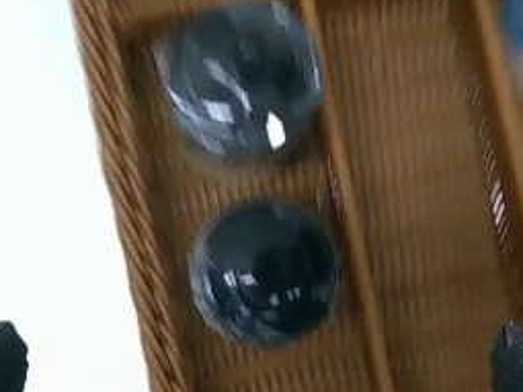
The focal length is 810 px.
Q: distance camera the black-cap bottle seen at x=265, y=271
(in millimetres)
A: 304 mm
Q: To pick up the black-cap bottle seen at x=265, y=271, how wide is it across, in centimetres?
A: 5.8 cm
